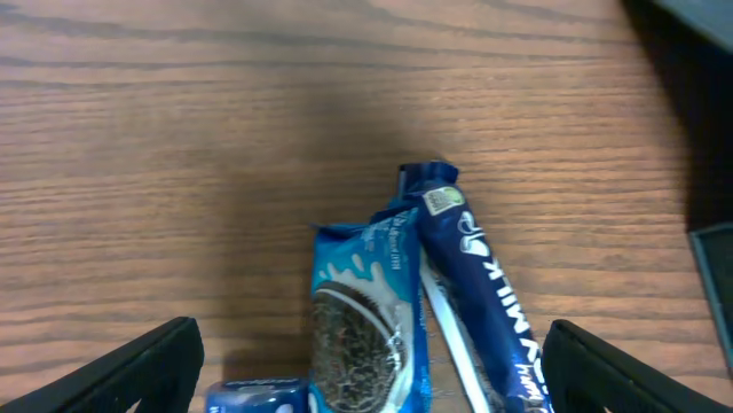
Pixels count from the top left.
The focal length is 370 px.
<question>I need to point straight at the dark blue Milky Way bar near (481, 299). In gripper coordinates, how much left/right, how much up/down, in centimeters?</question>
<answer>To center the dark blue Milky Way bar near (481, 299) on the tool axis, the gripper moves 4.6 centimeters right and 2.7 centimeters down.</answer>
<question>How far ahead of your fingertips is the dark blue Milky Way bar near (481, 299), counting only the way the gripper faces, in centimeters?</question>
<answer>To be level with the dark blue Milky Way bar near (481, 299), the gripper must still advance 4.7 centimeters.</answer>
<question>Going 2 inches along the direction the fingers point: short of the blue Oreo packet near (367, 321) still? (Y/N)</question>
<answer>N</answer>
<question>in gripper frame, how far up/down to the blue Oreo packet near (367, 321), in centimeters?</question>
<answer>The TCP, moving up or down in the end effector's frame to center on the blue Oreo packet near (367, 321), needs to go 2.2 centimeters down.</answer>
